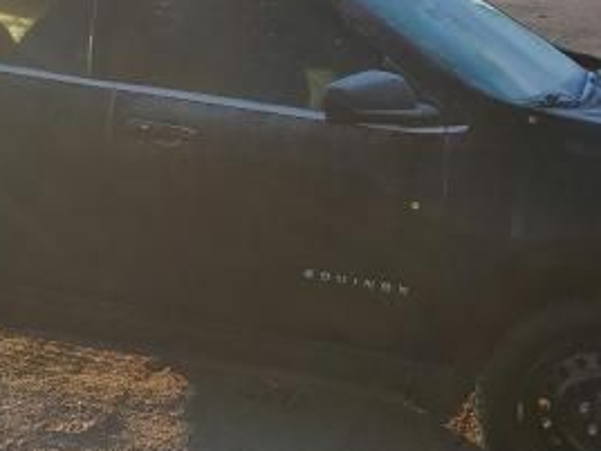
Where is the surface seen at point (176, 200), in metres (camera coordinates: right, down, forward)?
(-0.43, -0.09, 3.77)

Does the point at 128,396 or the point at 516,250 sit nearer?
the point at 516,250

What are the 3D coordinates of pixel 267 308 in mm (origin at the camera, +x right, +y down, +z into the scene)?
(-112, 284, 3750)

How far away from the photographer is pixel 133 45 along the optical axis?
3.85 m

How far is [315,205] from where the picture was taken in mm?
3584

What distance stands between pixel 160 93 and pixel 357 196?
0.80m

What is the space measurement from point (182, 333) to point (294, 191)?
71 cm

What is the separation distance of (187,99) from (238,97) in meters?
0.19

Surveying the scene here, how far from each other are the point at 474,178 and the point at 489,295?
380 mm

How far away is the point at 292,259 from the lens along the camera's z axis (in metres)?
3.66

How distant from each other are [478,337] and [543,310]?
0.24m

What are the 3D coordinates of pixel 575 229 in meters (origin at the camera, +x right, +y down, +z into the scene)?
(0.84, 0.01, 3.32)

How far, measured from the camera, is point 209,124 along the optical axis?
3.68 m

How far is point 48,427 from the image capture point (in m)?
4.15

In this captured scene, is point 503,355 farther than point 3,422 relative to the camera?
No

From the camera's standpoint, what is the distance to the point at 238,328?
150 inches

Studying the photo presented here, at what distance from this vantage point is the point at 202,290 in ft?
12.6

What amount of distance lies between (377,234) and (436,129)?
390 mm

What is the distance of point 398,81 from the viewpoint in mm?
3407

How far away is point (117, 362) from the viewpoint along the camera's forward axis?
4733 millimetres

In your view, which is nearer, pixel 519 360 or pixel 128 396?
pixel 519 360
